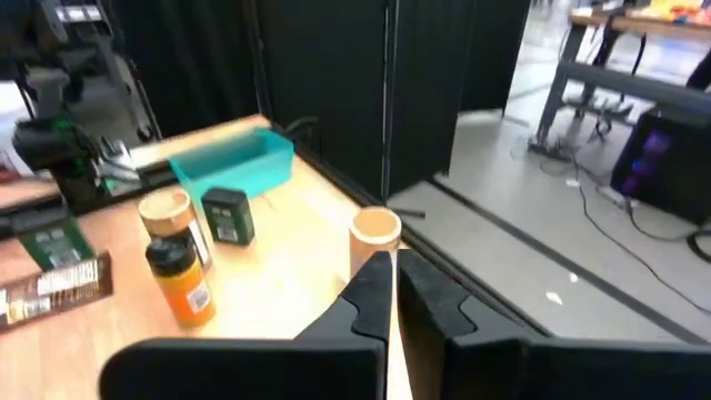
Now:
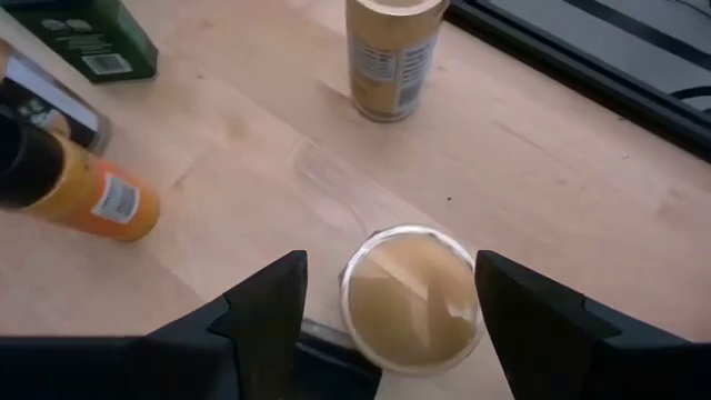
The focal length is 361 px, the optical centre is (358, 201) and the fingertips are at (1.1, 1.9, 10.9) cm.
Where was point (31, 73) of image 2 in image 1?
[197, 227]
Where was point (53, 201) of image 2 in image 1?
[178, 281]
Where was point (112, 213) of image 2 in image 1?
[193, 302]
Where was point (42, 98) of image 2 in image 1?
[194, 239]
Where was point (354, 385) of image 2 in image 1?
out of view
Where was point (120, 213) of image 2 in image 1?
[196, 305]
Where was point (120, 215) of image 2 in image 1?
[196, 305]
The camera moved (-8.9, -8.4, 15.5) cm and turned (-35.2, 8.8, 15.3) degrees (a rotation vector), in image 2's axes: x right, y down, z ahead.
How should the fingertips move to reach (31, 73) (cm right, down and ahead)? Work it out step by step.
Same point in image 1: (197, 227)
Lens distortion: small
Corrected for the turn = (197, 227) rotated by (35.2, -8.8, -15.3) degrees = (80, 42)
Disparity in x = 80 - 31 = 49 px
Pixels from centre = 80 - 358 = -278 px
Depth = (focal length * move right - pixels from centre * move ahead) / disparity = (361 * (-8.9) - (-278) * 15.5) / 49 = (-3212.9 - (-4309)) / 49 = 1096.1 / 49 = 22.4 cm
Right of the camera ≈ -20.5 cm
Down from the camera ≈ -8.0 cm
From the fingertips = (right, down, depth) - fingertips = (-20.5, -8.0, 22.4) - (1.1, 1.9, 10.9) = (-21.6, -9.9, 11.5) cm
Between the fingers? no
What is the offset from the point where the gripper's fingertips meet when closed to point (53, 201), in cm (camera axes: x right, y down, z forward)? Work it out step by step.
Same point in image 1: (178, 281)
Lens distortion: small
Corrected for the turn = (178, 281) rotated by (35.2, -8.8, -15.3) degrees = (98, 110)
Disparity in y = 110 - 201 = -91 px
Pixels from centre = 110 - 201 = -91 px
Depth = (focal length * move down - pixels from centre * move ahead) / disparity = (361 * (-8.4) - (-91) * 15.5) / (-91) = (-3032.4 - (-1410.5)) / (-91) = -1621.9 / (-91) = 17.8 cm
Right of the camera ≈ -15.2 cm
Down from the camera ≈ 0.0 cm
From the fingertips = (right, down, depth) - fingertips = (-15.2, 0.0, 17.8) - (1.1, 1.9, 10.9) = (-16.3, -1.9, 6.9) cm
Between the fingers? no
